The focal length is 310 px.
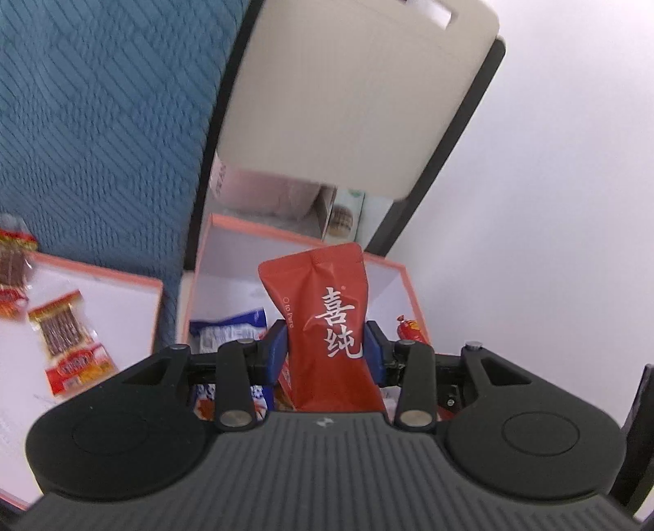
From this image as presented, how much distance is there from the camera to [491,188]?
53.5 centimetres

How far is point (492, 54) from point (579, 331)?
16.80 inches

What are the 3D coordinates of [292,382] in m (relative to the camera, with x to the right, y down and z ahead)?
(-0.017, 0.056, 0.131)

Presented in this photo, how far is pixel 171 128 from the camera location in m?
0.262

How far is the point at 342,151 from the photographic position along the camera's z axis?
0.384 meters

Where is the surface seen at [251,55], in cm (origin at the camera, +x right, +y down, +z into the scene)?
(-8.1, -21.2, 26.4)

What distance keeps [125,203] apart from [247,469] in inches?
14.21

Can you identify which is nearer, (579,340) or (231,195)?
(579,340)

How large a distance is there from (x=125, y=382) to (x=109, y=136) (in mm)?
298

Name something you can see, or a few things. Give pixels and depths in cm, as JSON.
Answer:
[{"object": "red pouch", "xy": [322, 310], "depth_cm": 14.0}]

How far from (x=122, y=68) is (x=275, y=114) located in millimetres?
184

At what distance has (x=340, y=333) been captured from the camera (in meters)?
0.136

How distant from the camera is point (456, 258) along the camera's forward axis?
60.4 centimetres

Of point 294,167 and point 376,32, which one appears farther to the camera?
point 294,167

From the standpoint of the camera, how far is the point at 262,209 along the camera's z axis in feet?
3.443

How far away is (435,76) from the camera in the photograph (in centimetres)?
32.9

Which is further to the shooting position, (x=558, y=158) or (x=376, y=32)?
(x=558, y=158)

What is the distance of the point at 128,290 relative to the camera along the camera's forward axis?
0.362 meters
